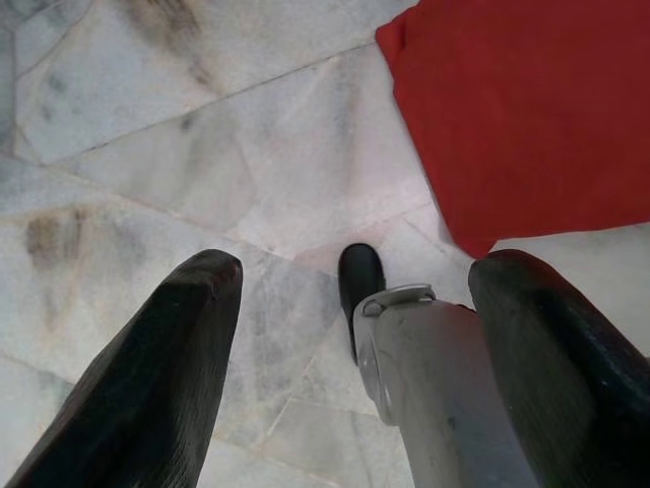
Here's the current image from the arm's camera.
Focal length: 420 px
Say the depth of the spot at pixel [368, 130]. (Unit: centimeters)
Its depth is about 63.0 cm.
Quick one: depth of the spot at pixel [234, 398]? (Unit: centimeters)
Its depth is about 64.6 cm.
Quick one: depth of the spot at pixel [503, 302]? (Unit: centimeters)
Looks like 8.4 cm.
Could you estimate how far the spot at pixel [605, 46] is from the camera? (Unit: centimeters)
Roughly 35.8 cm from the viewpoint.
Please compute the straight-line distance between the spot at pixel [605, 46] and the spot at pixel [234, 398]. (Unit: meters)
My estimate is 0.639 m.
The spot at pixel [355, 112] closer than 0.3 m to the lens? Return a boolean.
False
